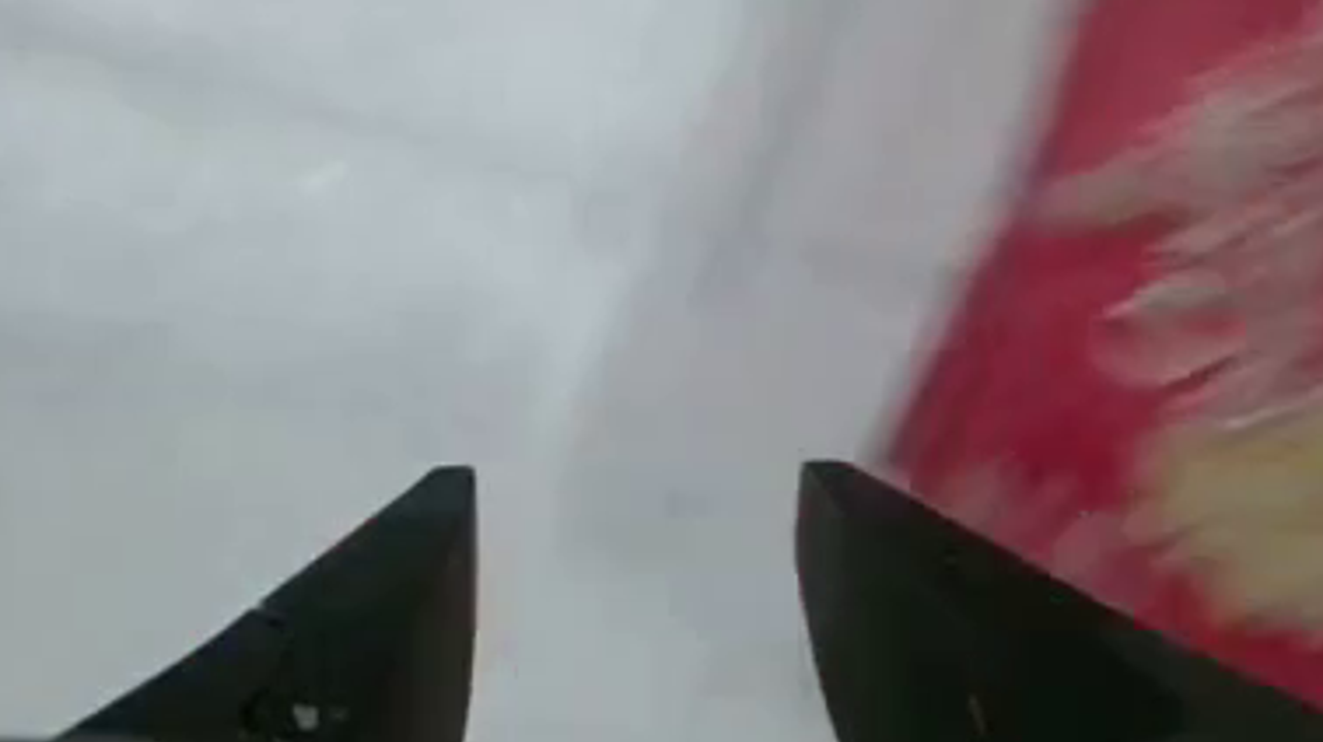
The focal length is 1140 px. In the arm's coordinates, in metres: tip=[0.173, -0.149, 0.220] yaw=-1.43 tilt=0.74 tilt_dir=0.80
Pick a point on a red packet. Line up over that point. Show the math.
Red packet: at (1275, 407)
Where the gripper would land: (973, 534)
Offset right in the picture ~ 0.063 m
Offset up in the picture ~ 0.018 m
Picture right, in the arm's axes = (cos(yaw), sin(yaw)) = (cos(-1.43), sin(-1.43)) = (0.140, -0.990)
Picture up, in the arm's axes = (-sin(yaw), cos(yaw)) = (0.990, 0.140)
Move = offset right * picture right + offset up * picture up = 0.063 * (0.140, -0.990) + 0.018 * (0.990, 0.140) = (0.027, -0.060) m
New position = tip + move = (0.173, -0.149) + (0.027, -0.060) = (0.200, -0.209) m
Length of the move = sqrt(0.027**2 + (-0.060)**2) = 0.066 m
Lined up before moving (within 0.02 m)? 0.066 >= 0.02, so no
